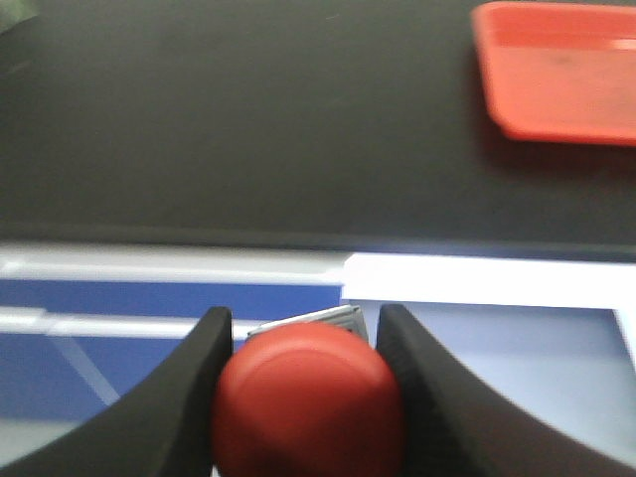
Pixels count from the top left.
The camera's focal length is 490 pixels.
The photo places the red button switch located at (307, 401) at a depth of 9.3 cm.
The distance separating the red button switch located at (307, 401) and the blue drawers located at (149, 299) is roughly 55.7 cm.
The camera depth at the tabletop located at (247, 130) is 55.7 cm.
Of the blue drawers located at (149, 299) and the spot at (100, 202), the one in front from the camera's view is the spot at (100, 202).
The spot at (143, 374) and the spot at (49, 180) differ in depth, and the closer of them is the spot at (49, 180).
